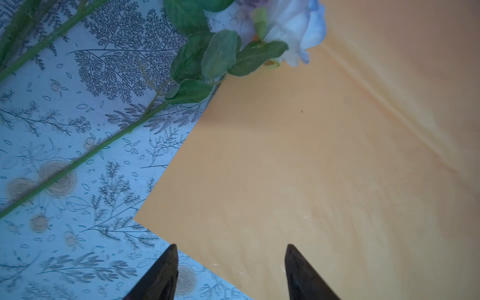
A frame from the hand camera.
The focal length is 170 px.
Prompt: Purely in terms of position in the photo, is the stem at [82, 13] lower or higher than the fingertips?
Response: higher

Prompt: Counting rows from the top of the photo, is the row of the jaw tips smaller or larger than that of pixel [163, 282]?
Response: smaller

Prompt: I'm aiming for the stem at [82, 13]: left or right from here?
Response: left

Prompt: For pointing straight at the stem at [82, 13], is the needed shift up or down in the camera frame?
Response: up

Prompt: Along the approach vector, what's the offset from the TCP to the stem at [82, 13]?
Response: approximately 0.158 m

